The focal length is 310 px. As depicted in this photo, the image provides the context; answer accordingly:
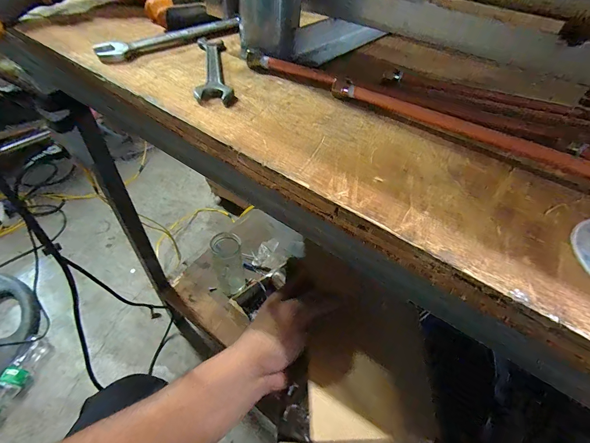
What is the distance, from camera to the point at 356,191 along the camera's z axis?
16.4 centimetres

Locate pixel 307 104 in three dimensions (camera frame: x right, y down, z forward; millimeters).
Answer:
(10, -88, 228)

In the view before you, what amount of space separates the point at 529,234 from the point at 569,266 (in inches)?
0.80

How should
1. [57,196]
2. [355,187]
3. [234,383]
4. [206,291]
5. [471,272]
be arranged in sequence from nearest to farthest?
[471,272]
[355,187]
[234,383]
[206,291]
[57,196]

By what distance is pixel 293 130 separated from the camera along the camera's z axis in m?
0.203

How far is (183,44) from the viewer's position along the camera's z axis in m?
0.292

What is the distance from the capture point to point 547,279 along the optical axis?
132mm

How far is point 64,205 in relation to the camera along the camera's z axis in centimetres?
120.8

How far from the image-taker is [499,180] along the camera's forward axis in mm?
178

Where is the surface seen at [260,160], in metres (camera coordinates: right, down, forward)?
(-0.020, -0.035, 0.177)

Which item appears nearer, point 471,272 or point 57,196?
point 471,272

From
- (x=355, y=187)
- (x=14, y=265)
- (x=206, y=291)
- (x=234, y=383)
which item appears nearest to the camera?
(x=355, y=187)

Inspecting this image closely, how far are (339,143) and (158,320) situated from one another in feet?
3.146

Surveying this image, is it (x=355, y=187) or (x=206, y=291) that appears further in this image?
(x=206, y=291)

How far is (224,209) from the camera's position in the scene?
1281 mm

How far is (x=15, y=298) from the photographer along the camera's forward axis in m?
0.914

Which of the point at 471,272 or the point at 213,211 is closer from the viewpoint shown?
the point at 471,272

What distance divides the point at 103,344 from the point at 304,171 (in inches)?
38.82

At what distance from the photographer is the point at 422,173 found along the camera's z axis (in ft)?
0.585

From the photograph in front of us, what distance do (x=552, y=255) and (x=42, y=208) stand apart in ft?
4.893

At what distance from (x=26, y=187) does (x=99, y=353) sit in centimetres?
77.3

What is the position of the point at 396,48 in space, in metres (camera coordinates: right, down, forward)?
(0.109, -0.185, 0.328)

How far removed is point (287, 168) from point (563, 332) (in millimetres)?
142
